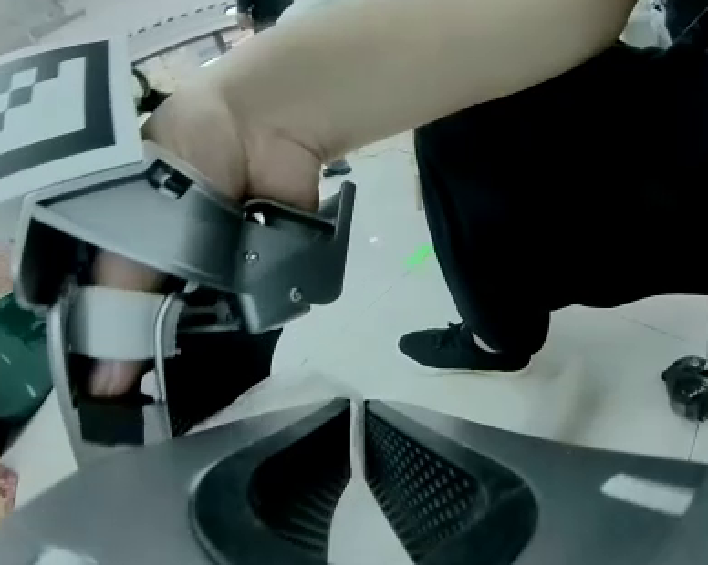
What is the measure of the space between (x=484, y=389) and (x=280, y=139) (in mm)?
578

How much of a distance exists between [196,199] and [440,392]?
0.579 meters

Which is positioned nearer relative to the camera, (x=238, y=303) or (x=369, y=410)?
(x=369, y=410)

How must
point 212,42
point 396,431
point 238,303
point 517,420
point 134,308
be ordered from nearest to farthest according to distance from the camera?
1. point 396,431
2. point 134,308
3. point 238,303
4. point 517,420
5. point 212,42

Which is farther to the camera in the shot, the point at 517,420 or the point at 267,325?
the point at 517,420

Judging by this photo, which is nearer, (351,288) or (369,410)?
(369,410)

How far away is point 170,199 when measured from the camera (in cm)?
8.3

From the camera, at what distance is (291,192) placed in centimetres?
12.1

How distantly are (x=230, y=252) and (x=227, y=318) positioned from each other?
3.6cm

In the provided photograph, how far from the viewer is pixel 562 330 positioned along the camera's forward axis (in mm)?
538

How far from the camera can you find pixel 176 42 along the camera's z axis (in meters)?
3.069

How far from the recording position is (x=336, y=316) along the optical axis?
0.836 m

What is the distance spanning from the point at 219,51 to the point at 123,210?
5.725 m

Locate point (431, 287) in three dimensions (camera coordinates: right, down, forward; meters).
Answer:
(0.229, 0.014, 0.795)

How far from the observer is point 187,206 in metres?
0.086

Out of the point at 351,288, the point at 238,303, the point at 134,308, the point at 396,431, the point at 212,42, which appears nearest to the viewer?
the point at 396,431

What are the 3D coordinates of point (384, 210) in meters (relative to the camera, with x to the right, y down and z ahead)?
(0.148, -0.354, 1.317)

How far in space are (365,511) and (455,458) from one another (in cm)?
51.3

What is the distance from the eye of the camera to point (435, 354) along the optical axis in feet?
1.827

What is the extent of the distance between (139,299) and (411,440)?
10.6 cm

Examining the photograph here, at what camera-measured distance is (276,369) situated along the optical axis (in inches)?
29.15

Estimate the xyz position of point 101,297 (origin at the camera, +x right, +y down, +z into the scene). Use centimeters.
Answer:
(-9.3, 0.7, 8.0)

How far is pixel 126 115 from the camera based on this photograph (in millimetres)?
74
